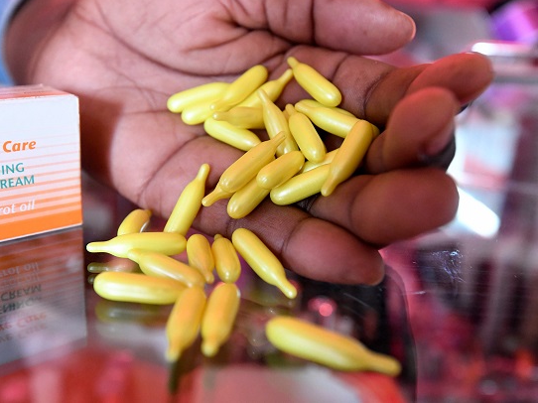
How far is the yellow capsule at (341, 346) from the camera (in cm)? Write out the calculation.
Opposite edges: (265, 325), (399, 373)
Actual span ~ 3.0 cm
Span in the image = sqrt((399 - 265)**2 + (373 - 325)**2) = 142 px
Focal length ~ 640 px
Depth = focal length * actual span / span in the image = 640 * 3.0 / 142 = 13.5 cm
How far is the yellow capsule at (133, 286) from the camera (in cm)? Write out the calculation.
Opposite edges: (93, 283), (182, 292)
Actual span ~ 2.1 cm
Span in the image = sqrt((182 - 93)**2 + (292 - 283)**2) = 89 px
Depth = focal length * actual span / span in the image = 640 * 2.1 / 89 = 15.1 cm
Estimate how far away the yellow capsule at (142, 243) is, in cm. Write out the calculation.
Opposite edges: (86, 247), (186, 243)
Actual span ~ 2.7 cm
Span in the image = sqrt((186 - 86)**2 + (247 - 243)**2) = 100 px
Depth = focal length * actual span / span in the image = 640 * 2.7 / 100 = 17.3 cm
